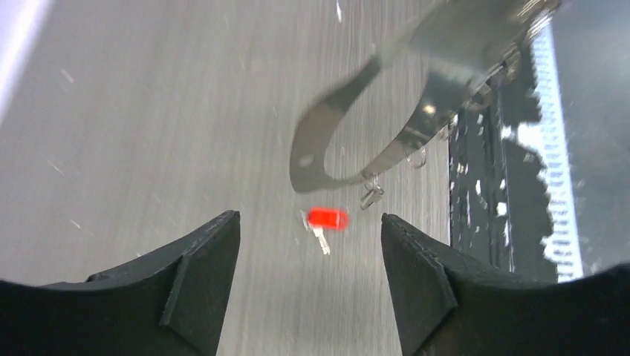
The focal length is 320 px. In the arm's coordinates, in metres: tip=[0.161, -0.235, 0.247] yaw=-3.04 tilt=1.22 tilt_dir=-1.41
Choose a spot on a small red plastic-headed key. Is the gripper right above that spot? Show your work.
Small red plastic-headed key: at (325, 218)
Going straight down, the gripper lands at: (347, 262)
Gap right in the image ≈ -0.025 m
Gap up in the image ≈ 0.051 m
Image right, in the arm's axes = (cos(yaw), sin(yaw)) = (cos(-3.04), sin(-3.04)) = (-0.995, -0.101)
Image up, in the arm's axes = (-sin(yaw), cos(yaw)) = (0.101, -0.995)
Move = gap right × image right + gap up × image up = -0.025 × (-0.995, -0.101) + 0.051 × (0.101, -0.995) = (0.030, -0.048) m
New position = tip + move = (0.161, -0.235) + (0.030, -0.048) = (0.191, -0.283) m
Distance to move = √(0.030² + (-0.048)²) = 0.057 m
Lined up (within 0.02 m)? 0.057 ≥ 0.02, so no
